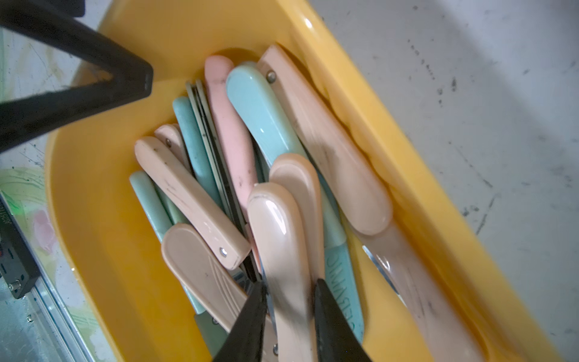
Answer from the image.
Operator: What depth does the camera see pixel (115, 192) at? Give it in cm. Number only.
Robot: 13.1
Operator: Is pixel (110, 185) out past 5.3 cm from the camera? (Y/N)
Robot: Y.
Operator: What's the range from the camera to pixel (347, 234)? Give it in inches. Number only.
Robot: 4.7
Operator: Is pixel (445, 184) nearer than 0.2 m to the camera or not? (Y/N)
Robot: Y.
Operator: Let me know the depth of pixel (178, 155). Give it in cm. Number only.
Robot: 12.5
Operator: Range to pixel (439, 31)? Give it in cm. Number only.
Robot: 9.5
